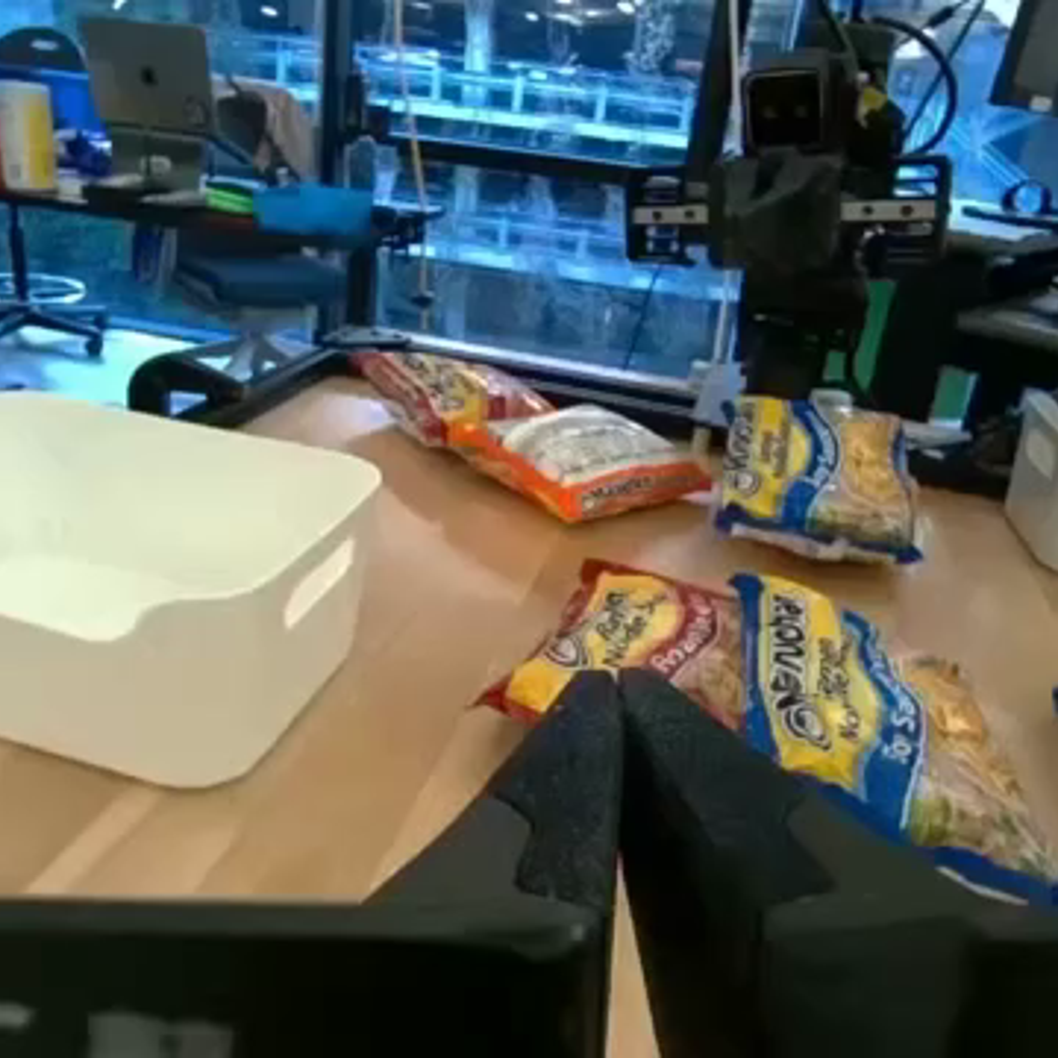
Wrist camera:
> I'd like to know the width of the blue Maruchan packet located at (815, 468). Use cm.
11.4
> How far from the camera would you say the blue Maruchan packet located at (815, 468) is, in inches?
21.5
